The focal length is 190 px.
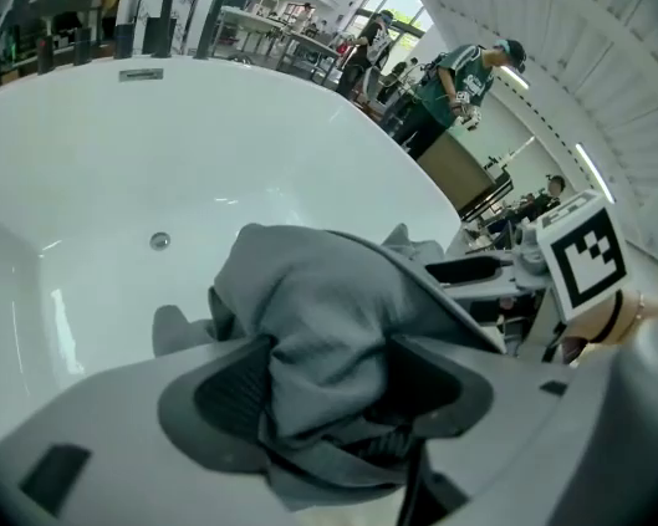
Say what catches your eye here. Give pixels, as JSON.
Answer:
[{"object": "green shirt", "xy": [474, 69]}]

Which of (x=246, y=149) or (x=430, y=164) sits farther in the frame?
(x=430, y=164)

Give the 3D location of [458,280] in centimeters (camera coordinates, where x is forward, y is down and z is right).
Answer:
(18.7, 2.2, 14.5)

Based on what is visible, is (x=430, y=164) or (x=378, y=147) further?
(x=430, y=164)

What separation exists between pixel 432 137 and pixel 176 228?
1786 millimetres

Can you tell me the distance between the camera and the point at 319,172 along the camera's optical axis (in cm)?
71.6

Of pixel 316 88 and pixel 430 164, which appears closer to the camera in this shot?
pixel 316 88

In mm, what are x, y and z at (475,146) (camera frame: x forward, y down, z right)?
(3224, -2683, 3472)

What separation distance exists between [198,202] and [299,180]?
0.41 metres

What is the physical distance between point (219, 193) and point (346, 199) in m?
0.47

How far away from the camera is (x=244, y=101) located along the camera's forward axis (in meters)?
0.41

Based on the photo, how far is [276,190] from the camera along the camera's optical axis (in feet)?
2.48

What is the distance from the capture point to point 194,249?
51.4cm

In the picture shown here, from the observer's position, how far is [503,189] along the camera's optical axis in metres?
2.06

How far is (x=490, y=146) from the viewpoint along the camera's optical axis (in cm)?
302.4

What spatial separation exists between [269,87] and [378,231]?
1.970 feet

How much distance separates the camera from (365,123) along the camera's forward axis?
588 mm

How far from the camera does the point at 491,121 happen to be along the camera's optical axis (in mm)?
2764
